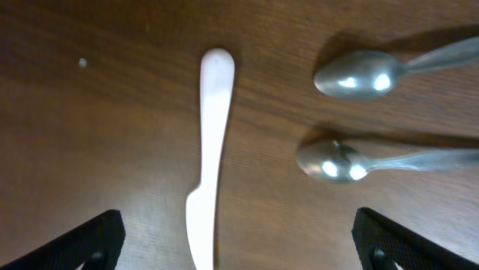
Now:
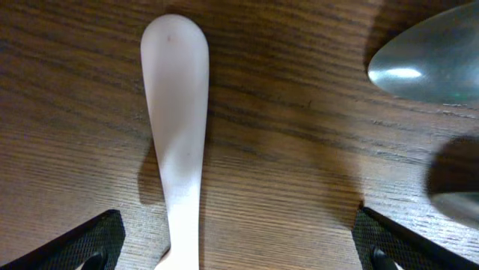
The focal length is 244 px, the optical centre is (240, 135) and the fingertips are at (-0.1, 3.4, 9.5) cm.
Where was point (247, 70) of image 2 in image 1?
[253, 79]
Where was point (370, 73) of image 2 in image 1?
[315, 84]
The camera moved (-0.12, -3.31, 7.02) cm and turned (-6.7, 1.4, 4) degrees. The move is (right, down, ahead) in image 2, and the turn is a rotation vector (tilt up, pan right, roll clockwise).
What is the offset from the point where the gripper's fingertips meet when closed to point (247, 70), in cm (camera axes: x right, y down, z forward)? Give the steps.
Same point in image 1: (253, 79)
Lens distortion: small
Corrected for the turn = (253, 79) rotated by (6.7, -1.4, -4) degrees = (242, 47)
Shift in y = 47 - 70 = -23 px
Pixels from centre = 47 - 135 = -88 px
Depth = (focal length * move down - pixels from centre * move ahead) / shift = (244 * (-3.31) - (-88) * 7.02) / (-23) = (-807.64 - (-617.76)) / (-23) = -189.88 / (-23) = 8.3 cm
Right of the camera = (x - centre x) * depth / focal length = (247 - 240) * 8.3 / 244 = 0.2 cm
Down from the camera = (y - centre y) * depth / focal length = (70 - 135) * 8.3 / 244 = -2.2 cm
Offset = (right, down, depth) - fingertips = (0.2, -2.2, 8.3) - (-0.1, 3.4, 9.5) = (0.3, -5.6, -1.2) cm
Between the fingers? no
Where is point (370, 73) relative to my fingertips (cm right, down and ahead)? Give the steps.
Same point in image 1: (315, 84)
Lens distortion: small
Corrected for the turn = (315, 84) rotated by (6.7, -1.4, -4) degrees = (306, 49)
Shift in x = 306 - 370 = -64 px
Pixels from centre = 306 - 240 = 66 px
Depth = (focal length * move right - pixels from centre * move ahead) / shift = (244 * (-0.12) - 66 * 7.02) / (-64) = (-29.28 - 463.32) / (-64) = -492.6 / (-64) = 7.7 cm
Right of the camera = (x - centre x) * depth / focal length = (370 - 240) * 7.7 / 244 = 4.1 cm
Down from the camera = (y - centre y) * depth / focal length = (73 - 135) * 7.7 / 244 = -2.0 cm
Offset = (right, down, depth) - fingertips = (4.1, -2.0, 7.7) - (-0.1, 3.4, 9.5) = (4.2, -5.4, -1.8) cm
Between the fingers? no
